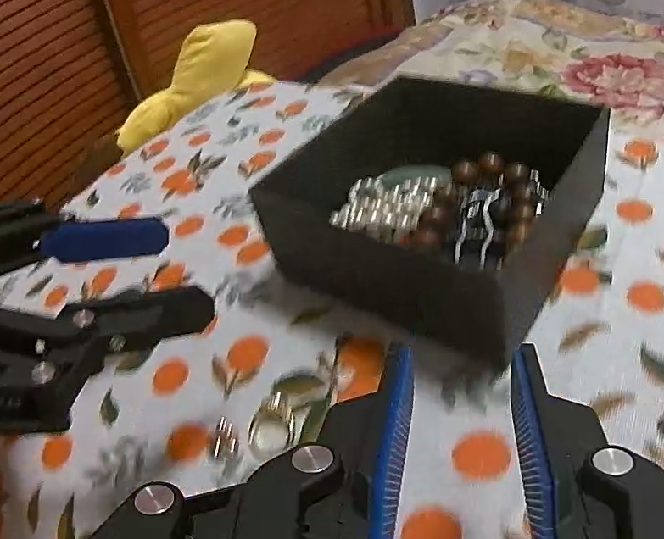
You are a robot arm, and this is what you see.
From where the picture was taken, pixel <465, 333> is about 197mm away.
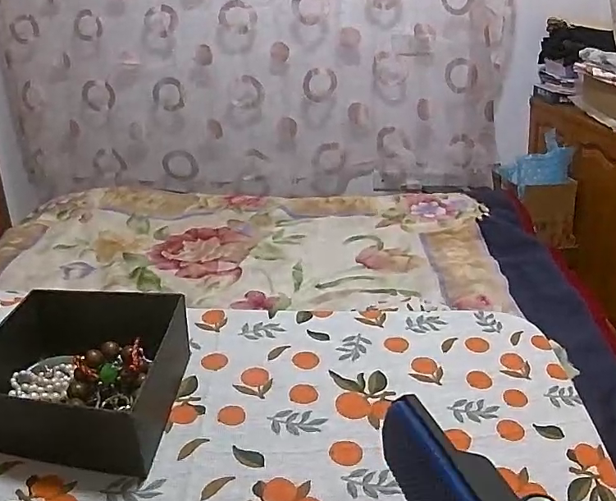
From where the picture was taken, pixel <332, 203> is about 1470mm away.
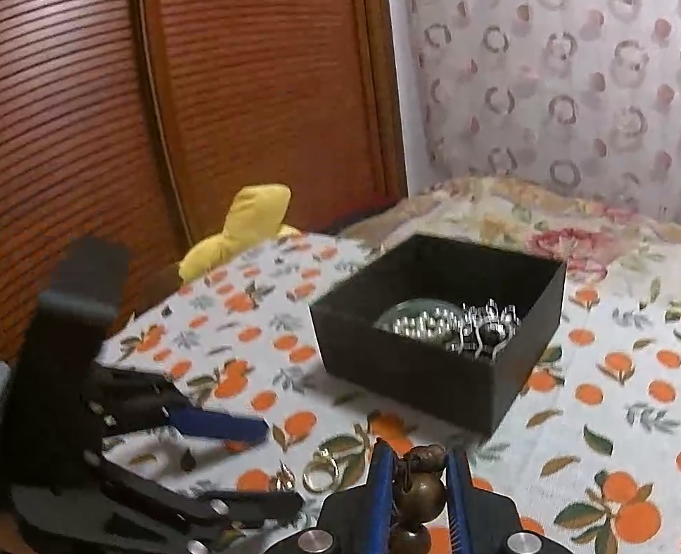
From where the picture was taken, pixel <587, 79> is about 1621mm away.
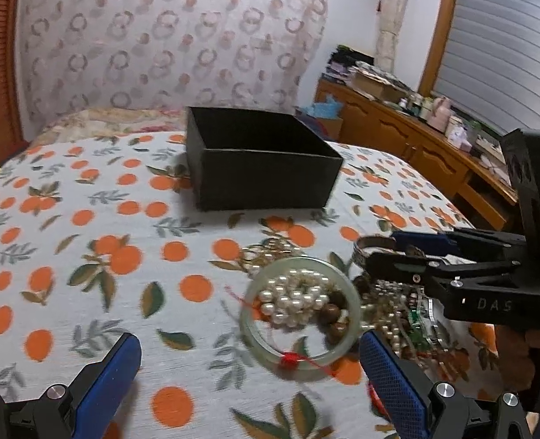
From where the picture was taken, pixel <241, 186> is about 221mm away.
